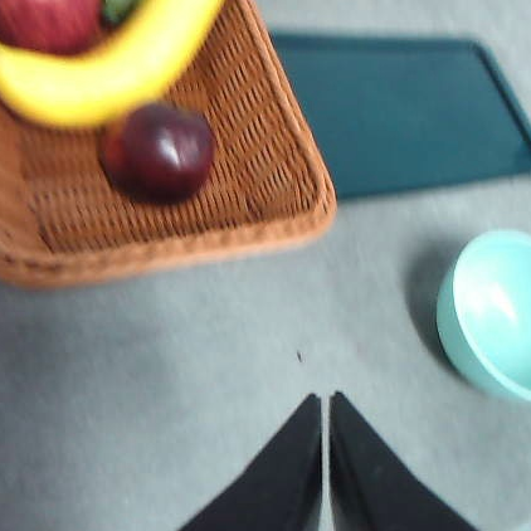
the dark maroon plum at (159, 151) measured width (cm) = 6.5
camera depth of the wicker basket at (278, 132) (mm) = 368
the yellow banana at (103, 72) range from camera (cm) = 33.6
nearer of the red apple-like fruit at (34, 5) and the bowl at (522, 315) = red apple-like fruit
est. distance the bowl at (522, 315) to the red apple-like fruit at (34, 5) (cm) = 38.9
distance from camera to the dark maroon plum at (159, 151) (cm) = 30.6
